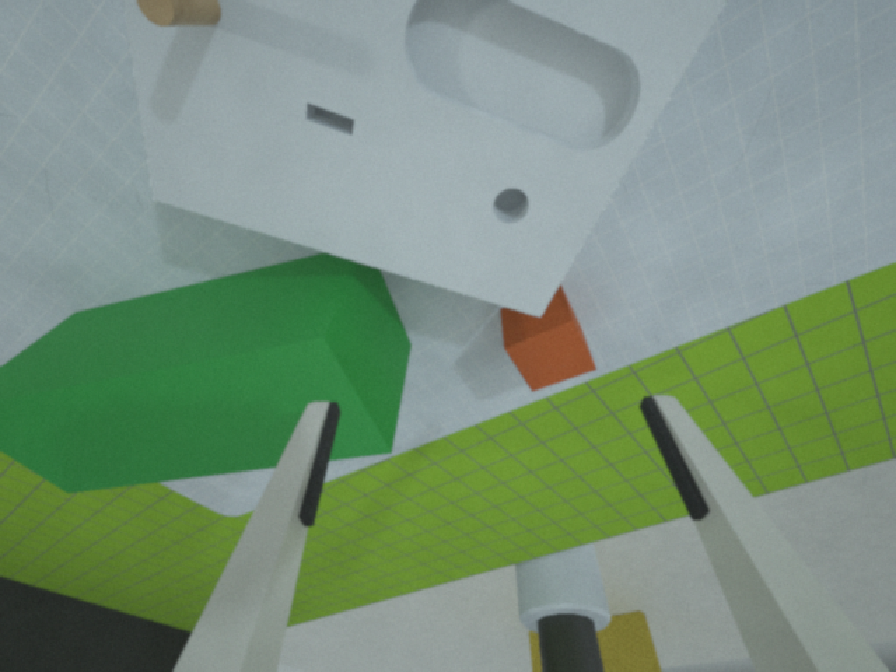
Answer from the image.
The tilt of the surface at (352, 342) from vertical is 0°.
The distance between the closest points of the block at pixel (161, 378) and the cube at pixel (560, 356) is 4.8cm.
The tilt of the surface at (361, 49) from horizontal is 0°.
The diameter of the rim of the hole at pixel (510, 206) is 1.1cm.
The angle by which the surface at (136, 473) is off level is 0°.
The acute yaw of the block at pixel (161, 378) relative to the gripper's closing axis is 14°.
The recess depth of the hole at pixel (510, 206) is 1.0cm.
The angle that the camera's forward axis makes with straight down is 39°.
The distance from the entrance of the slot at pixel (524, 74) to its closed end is 0.7cm.
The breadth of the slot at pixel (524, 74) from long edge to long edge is 2.3cm.
